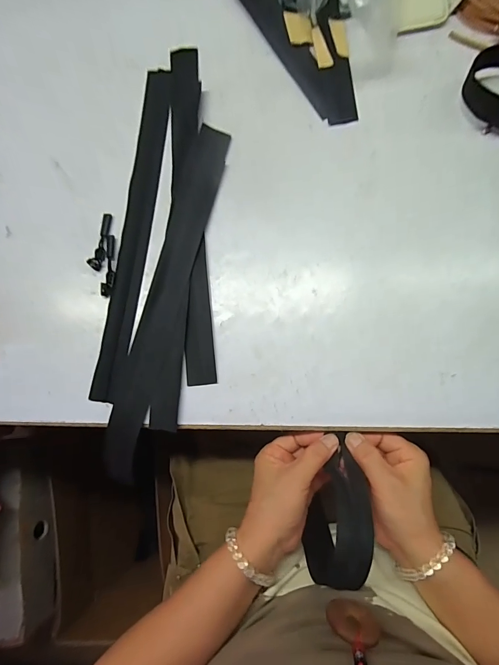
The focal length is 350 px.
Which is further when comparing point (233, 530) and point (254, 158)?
point (254, 158)

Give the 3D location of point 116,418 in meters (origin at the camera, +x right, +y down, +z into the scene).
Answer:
(-0.132, 0.090, 0.356)

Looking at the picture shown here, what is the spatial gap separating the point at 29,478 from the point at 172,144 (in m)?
0.678

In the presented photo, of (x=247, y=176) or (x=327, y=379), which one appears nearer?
(x=327, y=379)

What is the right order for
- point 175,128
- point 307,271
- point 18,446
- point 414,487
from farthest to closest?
point 18,446 → point 175,128 → point 307,271 → point 414,487

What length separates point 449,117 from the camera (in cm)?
35.4

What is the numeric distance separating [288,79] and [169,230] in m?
0.198

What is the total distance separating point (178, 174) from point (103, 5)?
0.723 feet

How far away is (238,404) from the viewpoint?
0.343m

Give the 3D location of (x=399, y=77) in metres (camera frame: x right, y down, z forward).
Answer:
(0.151, -0.247, 0.368)

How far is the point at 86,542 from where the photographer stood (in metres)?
0.812

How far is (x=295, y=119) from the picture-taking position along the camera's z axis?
0.386m

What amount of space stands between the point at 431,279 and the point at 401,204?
0.079 m

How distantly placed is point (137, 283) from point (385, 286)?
0.250 metres

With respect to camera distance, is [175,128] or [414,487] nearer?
[414,487]

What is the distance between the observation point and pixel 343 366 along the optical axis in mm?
333

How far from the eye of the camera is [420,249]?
13.39 inches

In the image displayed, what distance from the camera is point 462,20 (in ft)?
1.210

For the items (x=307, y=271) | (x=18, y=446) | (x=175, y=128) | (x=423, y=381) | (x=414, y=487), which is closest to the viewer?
(x=414, y=487)

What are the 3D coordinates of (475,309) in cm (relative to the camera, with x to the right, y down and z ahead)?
(21.7, -2.0, 32.1)

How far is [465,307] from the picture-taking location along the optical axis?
1.059ft

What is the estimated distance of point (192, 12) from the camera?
42.6cm

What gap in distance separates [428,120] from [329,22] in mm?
142
